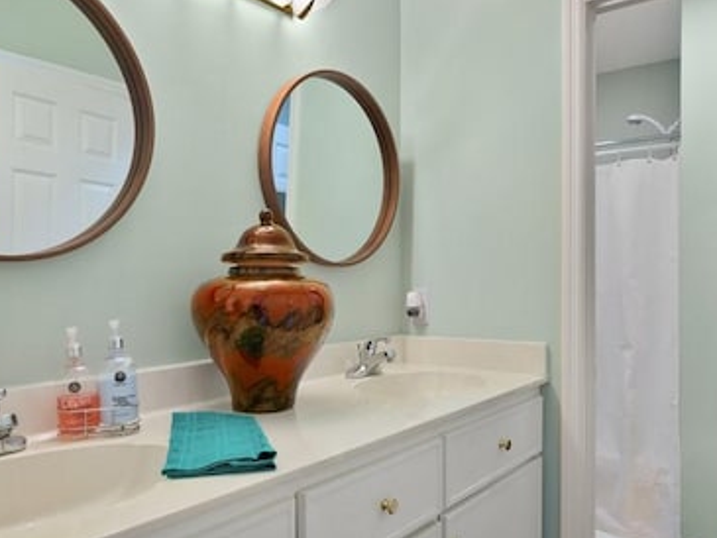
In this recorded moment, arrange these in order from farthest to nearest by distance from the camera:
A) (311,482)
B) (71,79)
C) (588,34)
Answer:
(588,34) > (71,79) > (311,482)

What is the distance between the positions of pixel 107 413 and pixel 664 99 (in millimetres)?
3251

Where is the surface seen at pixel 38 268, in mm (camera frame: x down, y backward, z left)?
(1, -1205, 633)

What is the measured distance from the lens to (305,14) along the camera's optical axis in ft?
5.87

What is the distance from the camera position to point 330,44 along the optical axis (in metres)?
1.93

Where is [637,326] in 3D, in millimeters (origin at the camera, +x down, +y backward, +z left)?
(263, -2575, -1257)

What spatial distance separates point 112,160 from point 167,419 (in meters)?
0.58

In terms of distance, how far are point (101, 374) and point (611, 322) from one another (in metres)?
2.20

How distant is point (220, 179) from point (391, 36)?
0.98 m

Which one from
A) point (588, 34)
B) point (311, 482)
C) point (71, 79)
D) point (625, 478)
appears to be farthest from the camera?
point (625, 478)

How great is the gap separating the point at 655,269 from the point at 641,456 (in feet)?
2.74

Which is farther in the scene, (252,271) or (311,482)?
(252,271)

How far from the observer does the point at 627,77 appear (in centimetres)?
337

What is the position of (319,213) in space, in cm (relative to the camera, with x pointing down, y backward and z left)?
(-17, -186, 12)

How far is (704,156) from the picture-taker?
2427 mm

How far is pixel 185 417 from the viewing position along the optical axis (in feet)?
4.16

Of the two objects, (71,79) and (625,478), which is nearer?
(71,79)

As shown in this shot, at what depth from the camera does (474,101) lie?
2.01m

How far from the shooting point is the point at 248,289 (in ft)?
4.35

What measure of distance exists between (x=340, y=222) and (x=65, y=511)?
1159 mm

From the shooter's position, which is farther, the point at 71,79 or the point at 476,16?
the point at 476,16

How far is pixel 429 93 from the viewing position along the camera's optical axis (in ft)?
6.96

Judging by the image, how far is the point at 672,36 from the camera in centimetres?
294
